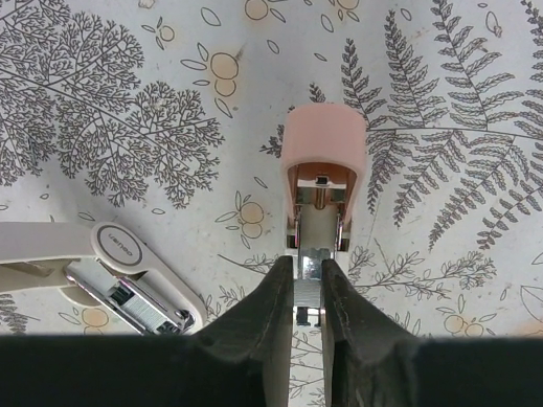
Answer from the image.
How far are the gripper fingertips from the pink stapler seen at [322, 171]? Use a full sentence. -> Measured at the fingertips, my distance to the pink stapler seen at [322, 171] is 0.053 meters.
